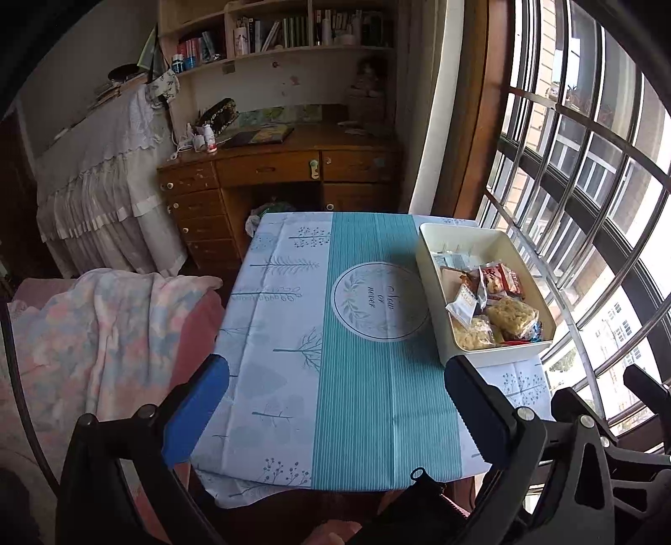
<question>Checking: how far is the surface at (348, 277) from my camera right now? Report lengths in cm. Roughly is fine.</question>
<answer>56</answer>
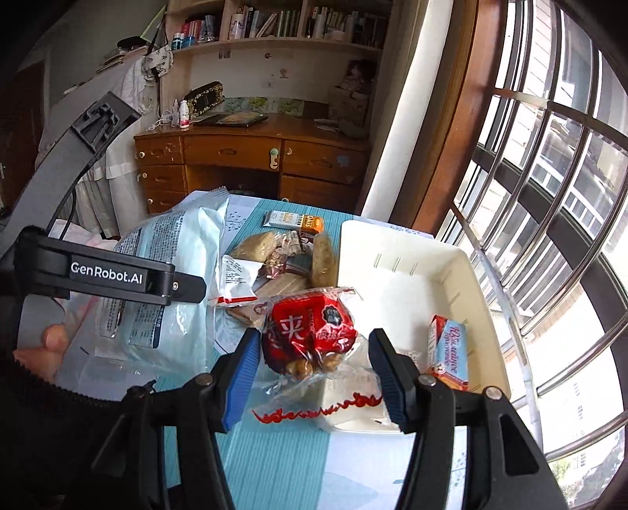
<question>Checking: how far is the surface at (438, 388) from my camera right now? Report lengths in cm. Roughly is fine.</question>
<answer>7</answer>
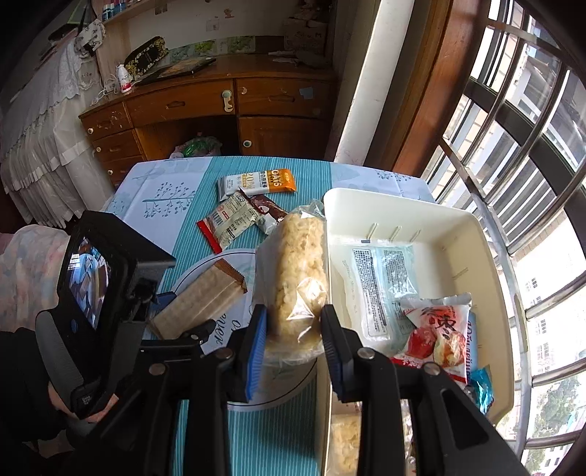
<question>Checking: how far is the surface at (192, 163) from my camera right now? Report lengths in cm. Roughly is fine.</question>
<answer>39</answer>
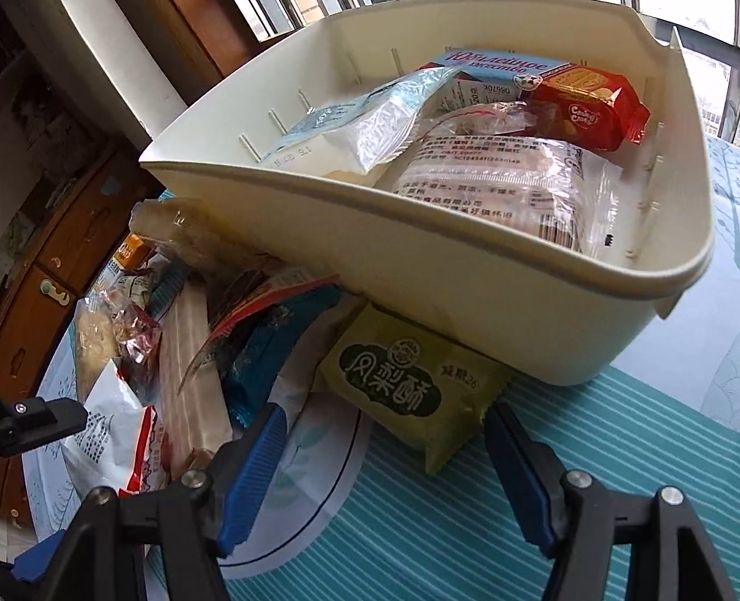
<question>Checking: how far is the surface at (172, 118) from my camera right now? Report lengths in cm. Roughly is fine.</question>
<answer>51</answer>
